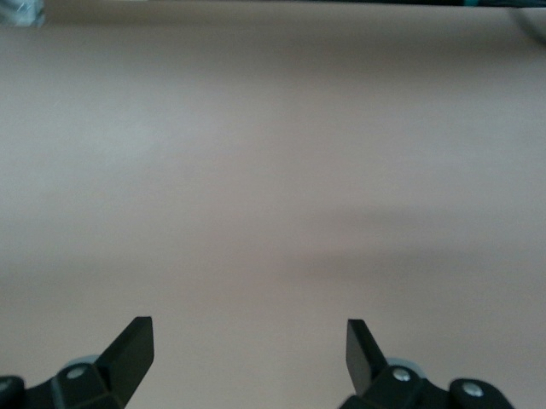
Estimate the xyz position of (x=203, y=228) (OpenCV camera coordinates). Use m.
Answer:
(-0.121, 0.039, 0.558)

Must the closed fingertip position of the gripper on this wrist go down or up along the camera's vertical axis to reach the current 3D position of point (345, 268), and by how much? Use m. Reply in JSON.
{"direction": "down", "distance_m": 0.048}

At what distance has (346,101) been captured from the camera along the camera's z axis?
20.98 inches

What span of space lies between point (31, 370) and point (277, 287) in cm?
46.8

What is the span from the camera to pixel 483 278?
57.0 centimetres

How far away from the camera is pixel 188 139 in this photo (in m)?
0.54

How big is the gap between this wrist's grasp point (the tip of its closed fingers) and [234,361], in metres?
0.48

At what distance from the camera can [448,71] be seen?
20.77 inches

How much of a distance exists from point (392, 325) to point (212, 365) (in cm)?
32.8

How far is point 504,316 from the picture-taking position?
579 mm

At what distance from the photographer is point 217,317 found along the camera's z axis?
577 millimetres

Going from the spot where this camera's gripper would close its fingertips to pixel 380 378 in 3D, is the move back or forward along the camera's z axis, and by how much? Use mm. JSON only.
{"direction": "back", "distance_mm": 60}

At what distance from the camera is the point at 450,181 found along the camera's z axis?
0.55 m

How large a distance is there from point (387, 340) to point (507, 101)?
1.475 ft

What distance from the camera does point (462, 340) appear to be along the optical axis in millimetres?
584

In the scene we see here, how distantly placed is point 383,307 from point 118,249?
18.48 inches

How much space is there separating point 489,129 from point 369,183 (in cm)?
21.5

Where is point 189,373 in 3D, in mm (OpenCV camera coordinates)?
(-154, 302, 590)

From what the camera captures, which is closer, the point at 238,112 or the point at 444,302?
the point at 238,112

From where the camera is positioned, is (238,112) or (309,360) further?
(309,360)

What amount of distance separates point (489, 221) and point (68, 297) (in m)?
0.74

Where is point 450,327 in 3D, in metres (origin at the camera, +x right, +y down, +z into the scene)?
(0.312, 0.217, 0.581)

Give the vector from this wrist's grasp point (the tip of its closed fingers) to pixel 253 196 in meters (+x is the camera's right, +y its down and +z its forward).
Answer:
(-0.025, -0.075, 0.387)

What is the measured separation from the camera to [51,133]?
53.7 cm
